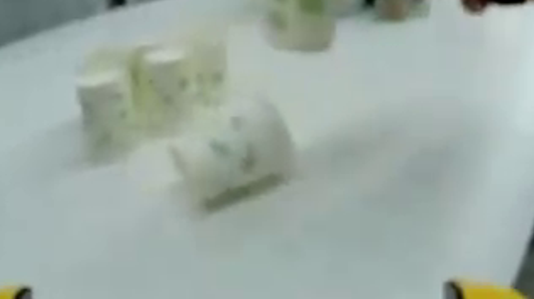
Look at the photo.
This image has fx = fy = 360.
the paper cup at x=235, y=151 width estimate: 7 cm.
